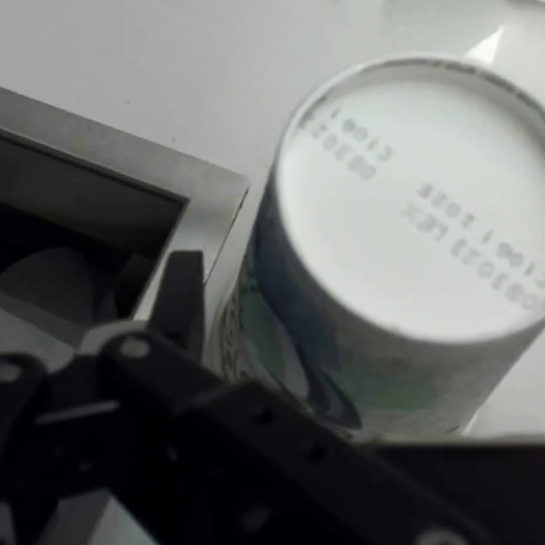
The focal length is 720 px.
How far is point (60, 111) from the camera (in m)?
0.267
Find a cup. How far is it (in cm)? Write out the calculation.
Pixel: (431, 195)
Edge pixels: (296, 369), (525, 94)
Size in pixels = sqrt((525 - 296)^2 + (369 - 94)^2) = 358 px
Physical size: about 7.0 cm
Depth = focal length * physical size / size in pixels = 720 * 7.0 / 358 = 14.1 cm
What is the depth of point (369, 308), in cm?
12.0
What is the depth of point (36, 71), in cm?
27.8
